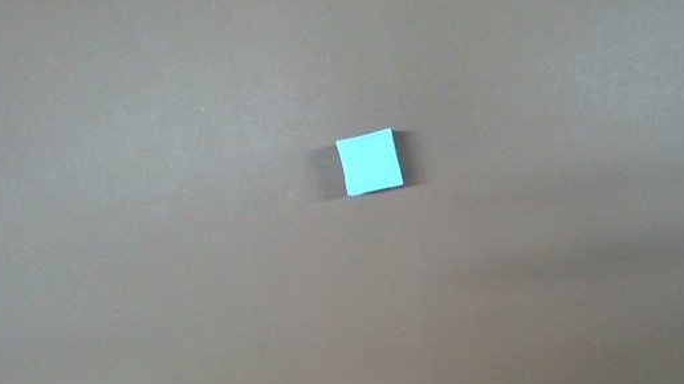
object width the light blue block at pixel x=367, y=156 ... 57 millimeters.
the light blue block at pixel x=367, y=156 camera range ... 534 millimeters.
